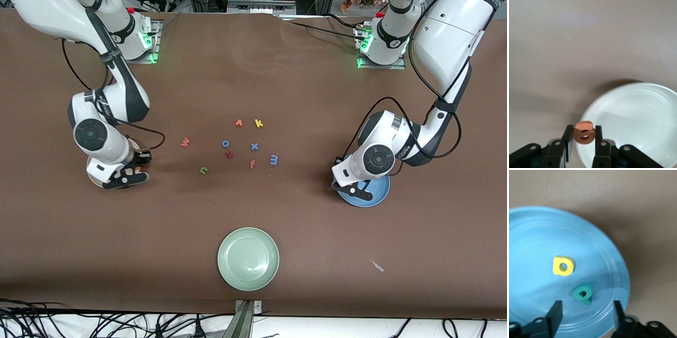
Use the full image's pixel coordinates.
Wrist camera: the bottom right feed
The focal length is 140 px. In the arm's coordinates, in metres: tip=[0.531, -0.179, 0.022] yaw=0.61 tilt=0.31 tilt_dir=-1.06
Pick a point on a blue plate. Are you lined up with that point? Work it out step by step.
Blue plate: pixel (518, 240)
Spot straight below the gripper: (588, 297)
Error right in the image: about -0.079 m
Error up in the image: about 0.079 m
Image right, in the arm's axes = (cos(yaw), sin(yaw)) = (cos(0.61), sin(0.61)) = (0.820, 0.573)
Image up, in the arm's axes = (-sin(yaw), cos(yaw)) = (-0.573, 0.820)
Move = error right * image right + error up * image up = -0.079 * (0.820, 0.573) + 0.079 * (-0.573, 0.820) = (-0.110, 0.020) m
Target = tip + move = (0.531, -0.179) + (-0.110, 0.020) = (0.421, -0.159) m
Distance to move = sqrt((-0.110)^2 + 0.020^2) = 0.112 m
Lined up (within 0.02 m)? 0.112 >= 0.02, so no
